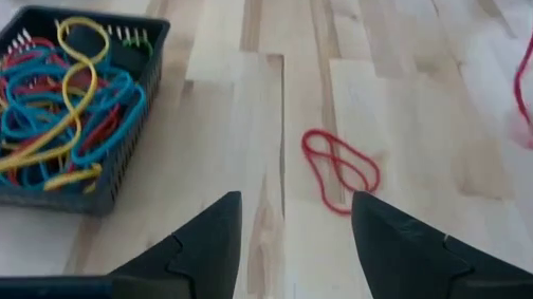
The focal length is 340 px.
* **the bin at (42, 112) sideways correction:** 5.7 in to the left
* **the bin at (42, 112) vertical displacement from TCP boresight, wrist camera:** 0.2 in up
